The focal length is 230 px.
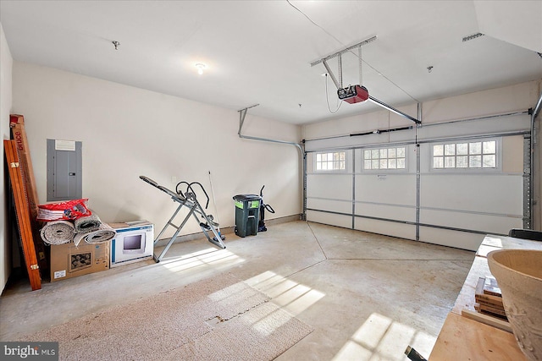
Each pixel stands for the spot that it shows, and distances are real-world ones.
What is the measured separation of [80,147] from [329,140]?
17.2 feet

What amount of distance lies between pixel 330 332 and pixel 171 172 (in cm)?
371

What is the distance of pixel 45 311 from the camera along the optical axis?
225cm

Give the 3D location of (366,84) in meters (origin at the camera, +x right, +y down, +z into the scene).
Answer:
(1.56, -1.56, 3.82)

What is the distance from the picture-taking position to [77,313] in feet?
7.33

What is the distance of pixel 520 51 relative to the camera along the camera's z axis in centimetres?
276

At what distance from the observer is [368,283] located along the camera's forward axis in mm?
2877

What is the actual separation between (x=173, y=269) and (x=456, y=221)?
492cm

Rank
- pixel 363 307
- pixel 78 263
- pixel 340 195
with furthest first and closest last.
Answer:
pixel 340 195 > pixel 78 263 > pixel 363 307

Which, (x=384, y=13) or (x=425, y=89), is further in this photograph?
(x=425, y=89)

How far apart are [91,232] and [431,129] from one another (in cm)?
582

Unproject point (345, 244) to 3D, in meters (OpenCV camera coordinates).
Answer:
(1.45, 1.24, 4.52)

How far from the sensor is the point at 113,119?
3766 mm

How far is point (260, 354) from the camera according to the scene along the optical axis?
1739 millimetres

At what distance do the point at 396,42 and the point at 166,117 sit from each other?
378 centimetres

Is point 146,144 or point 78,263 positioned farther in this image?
point 146,144

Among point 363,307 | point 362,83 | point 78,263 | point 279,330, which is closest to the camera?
point 279,330

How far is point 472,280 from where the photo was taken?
1257 mm

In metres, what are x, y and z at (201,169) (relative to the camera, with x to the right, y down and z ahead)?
(-1.43, -0.23, 4.84)

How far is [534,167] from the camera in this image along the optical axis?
3.62 metres

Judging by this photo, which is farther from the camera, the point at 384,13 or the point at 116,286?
the point at 116,286

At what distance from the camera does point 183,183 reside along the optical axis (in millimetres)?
4562

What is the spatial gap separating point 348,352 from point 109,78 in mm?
4597
